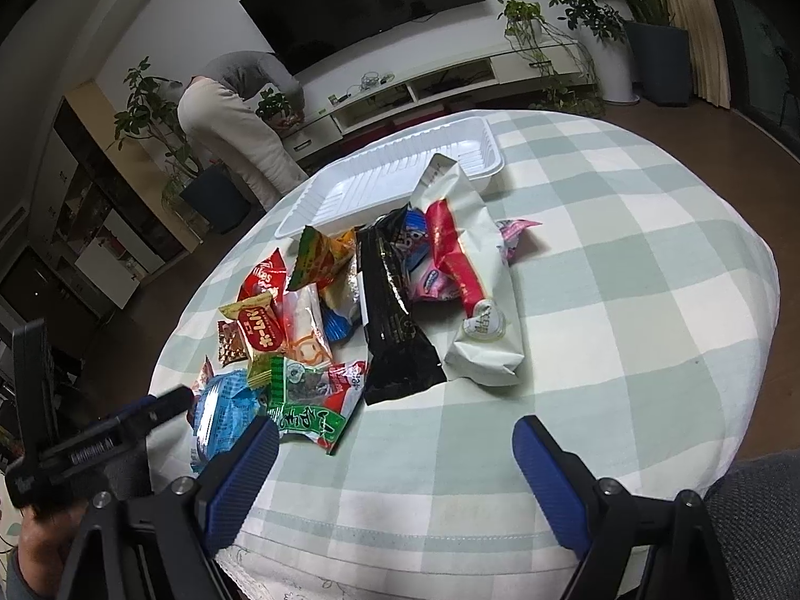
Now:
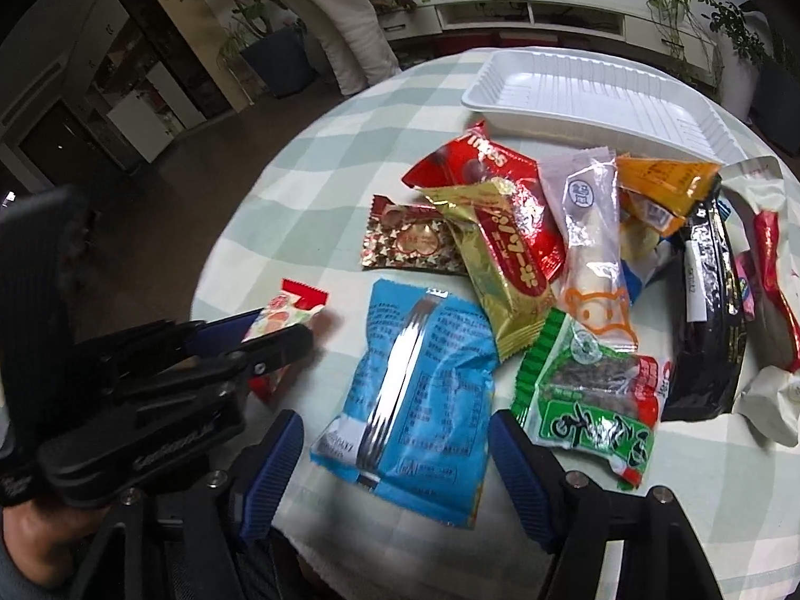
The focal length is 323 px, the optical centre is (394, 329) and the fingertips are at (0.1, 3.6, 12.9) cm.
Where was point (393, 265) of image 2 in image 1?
[231, 360]
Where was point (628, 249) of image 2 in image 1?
[332, 300]
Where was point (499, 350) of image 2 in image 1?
[251, 386]
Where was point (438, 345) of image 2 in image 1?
[227, 390]
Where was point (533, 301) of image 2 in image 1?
[266, 354]
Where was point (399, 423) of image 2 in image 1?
[212, 433]
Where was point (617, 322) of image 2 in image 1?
[319, 351]
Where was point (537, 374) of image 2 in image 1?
[281, 397]
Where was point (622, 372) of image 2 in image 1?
[321, 380]
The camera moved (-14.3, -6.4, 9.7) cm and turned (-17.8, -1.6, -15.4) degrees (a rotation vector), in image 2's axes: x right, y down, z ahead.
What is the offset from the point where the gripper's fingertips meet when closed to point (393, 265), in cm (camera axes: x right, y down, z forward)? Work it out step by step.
Match in image 1: (231, 360)
Lens distortion: too large to triangulate
Estimated depth ≈ 18.1 cm
Right of the camera = (x − centre x) × depth / focal length = (393 − 394) × 18.1 / 323 = -0.1 cm
Down from the camera = (y − centre y) × depth / focal length = (265 − 329) × 18.1 / 323 = -3.6 cm
From the fingertips = (right, down, depth) − fingertips = (-0.1, -3.6, 18.1) − (0.1, 3.6, 12.9) = (-0.2, -7.2, 5.2) cm
Would closing now pinch that exact spot? no
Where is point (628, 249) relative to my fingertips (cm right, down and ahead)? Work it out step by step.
Match in image 1: (332, 300)
Lens distortion: too large to triangulate
Estimated depth ≈ 12.6 cm
Right of the camera ≈ 11.6 cm
Down from the camera ≈ -4.0 cm
From the fingertips = (right, down, depth) − fingertips = (11.6, -4.0, 12.6) − (0.1, 3.6, 12.9) = (11.5, -7.6, -0.3) cm
Would closing now pinch that exact spot? no
